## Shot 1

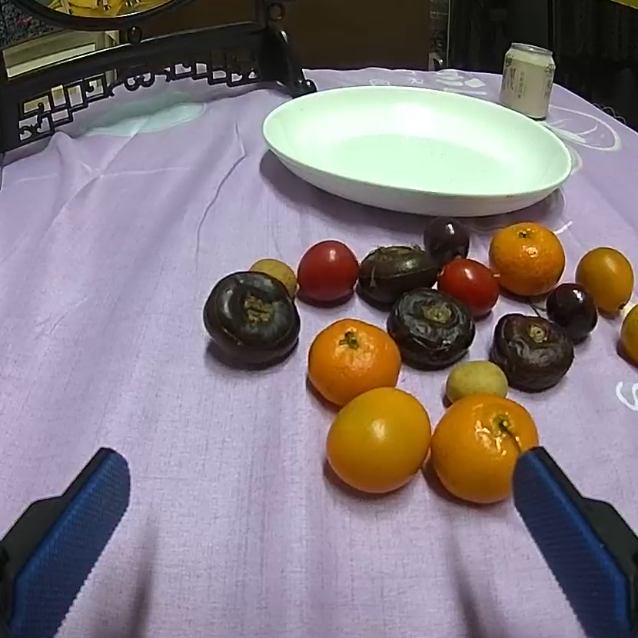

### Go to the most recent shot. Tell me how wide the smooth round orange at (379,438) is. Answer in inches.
approx. 1.4 inches

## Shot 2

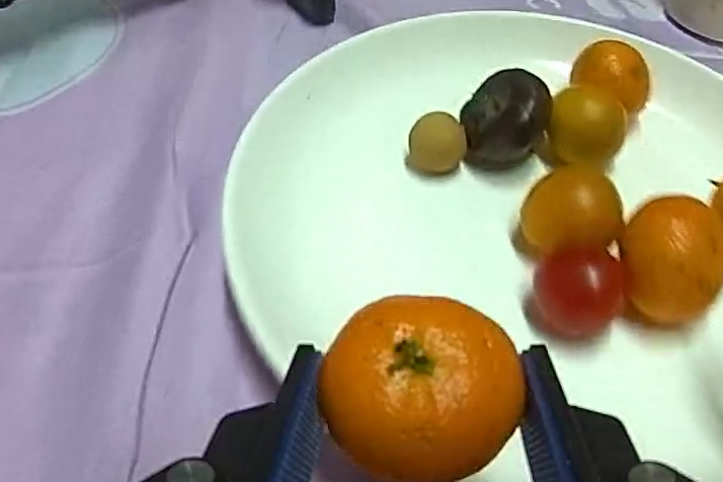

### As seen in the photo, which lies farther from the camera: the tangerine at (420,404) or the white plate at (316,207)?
the white plate

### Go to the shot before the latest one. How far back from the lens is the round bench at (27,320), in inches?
approx. 9.3 inches

